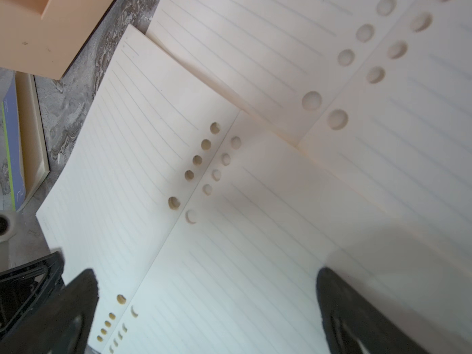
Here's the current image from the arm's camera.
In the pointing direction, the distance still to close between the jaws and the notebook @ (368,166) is 0.6 in.
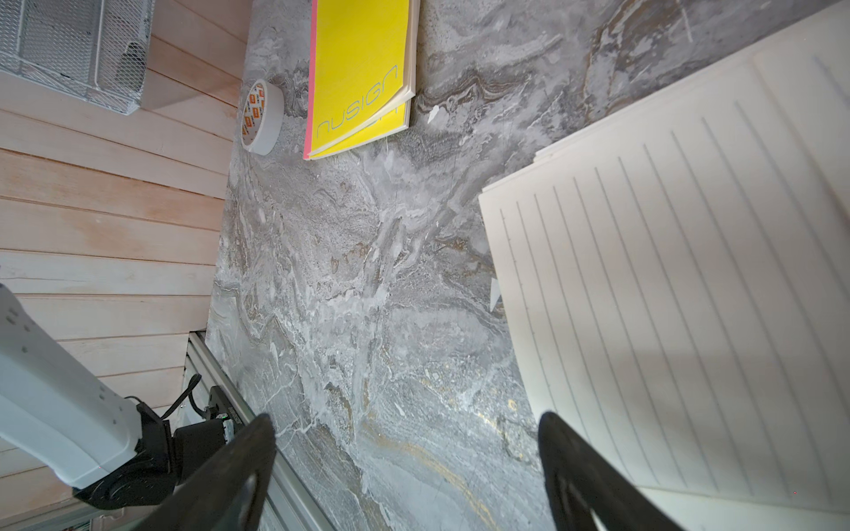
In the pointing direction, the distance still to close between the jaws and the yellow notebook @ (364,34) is 10.2 in.
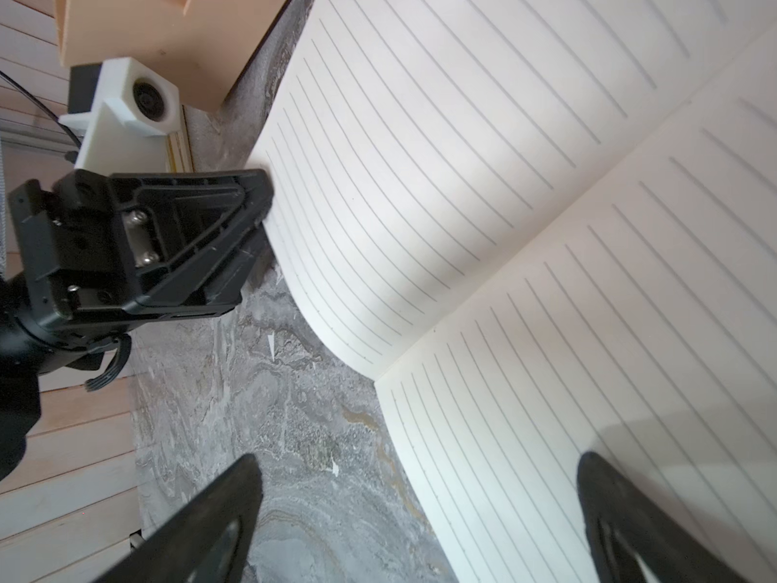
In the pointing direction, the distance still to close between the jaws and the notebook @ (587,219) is 1.4 in.
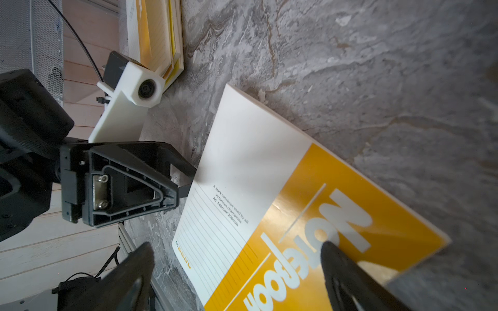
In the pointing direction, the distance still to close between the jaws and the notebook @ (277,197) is 1.2 in.
